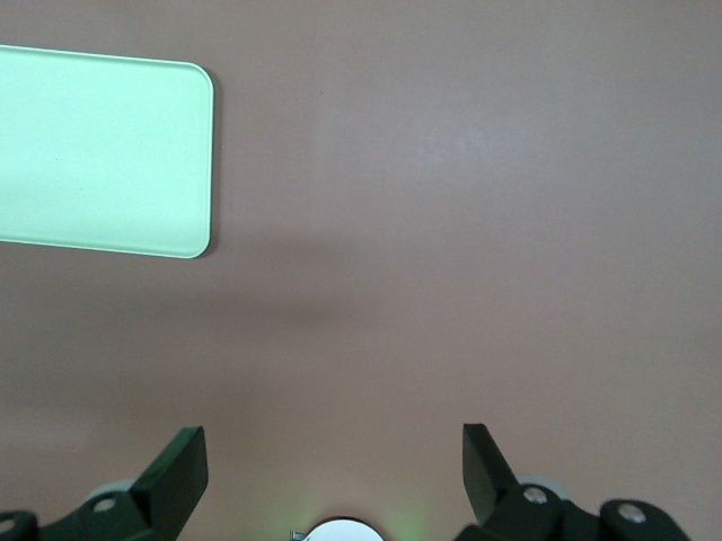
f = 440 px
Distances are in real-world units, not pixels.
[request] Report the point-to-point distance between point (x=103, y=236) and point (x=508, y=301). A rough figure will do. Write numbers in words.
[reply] five hundred ninety-five millimetres
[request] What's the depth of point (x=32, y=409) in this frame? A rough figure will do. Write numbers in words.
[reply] six hundred ninety-three millimetres
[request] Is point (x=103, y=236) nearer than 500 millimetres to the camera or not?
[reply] no
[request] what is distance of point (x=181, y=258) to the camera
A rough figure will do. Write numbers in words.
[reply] six hundred thirty-four millimetres
